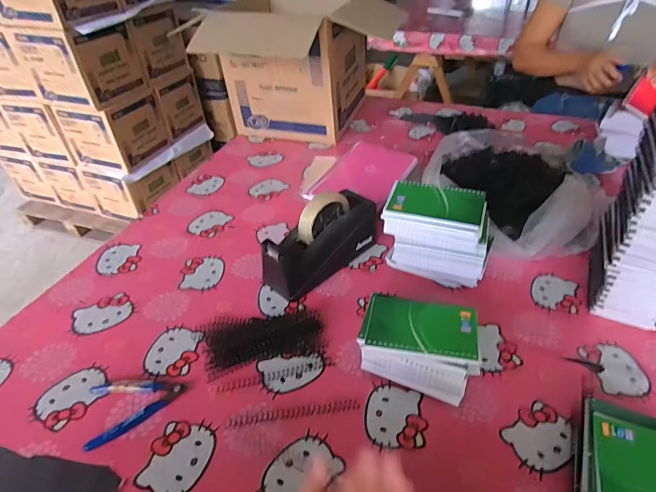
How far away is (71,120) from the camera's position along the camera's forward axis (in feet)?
6.486

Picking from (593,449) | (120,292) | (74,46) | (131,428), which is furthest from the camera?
(74,46)

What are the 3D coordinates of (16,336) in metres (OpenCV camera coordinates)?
(-0.455, 0.134, 0.647)

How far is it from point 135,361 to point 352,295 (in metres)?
0.321

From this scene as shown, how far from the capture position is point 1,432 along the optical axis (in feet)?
1.718

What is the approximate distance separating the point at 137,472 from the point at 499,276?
0.561 metres

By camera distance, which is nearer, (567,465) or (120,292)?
(567,465)

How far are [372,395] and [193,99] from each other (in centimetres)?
228.6

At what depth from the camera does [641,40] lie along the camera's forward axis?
3.320 feet

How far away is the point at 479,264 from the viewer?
0.577m

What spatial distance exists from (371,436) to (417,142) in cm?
80.2

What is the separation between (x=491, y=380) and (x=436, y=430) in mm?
106

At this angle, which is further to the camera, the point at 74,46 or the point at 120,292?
the point at 74,46

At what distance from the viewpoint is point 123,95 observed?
1.971 meters

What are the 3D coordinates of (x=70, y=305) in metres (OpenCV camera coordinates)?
(-0.408, 0.095, 0.694)

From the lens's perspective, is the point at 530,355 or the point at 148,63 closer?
the point at 530,355

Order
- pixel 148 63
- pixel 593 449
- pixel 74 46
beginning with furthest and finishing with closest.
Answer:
pixel 148 63, pixel 74 46, pixel 593 449

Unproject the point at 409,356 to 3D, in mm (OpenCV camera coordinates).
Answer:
(97, 130, 473)

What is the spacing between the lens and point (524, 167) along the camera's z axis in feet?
2.423

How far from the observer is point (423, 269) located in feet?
2.095

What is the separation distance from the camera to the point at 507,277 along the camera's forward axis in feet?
2.141

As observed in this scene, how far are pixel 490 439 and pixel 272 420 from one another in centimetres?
26.0

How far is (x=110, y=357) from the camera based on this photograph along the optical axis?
0.599m
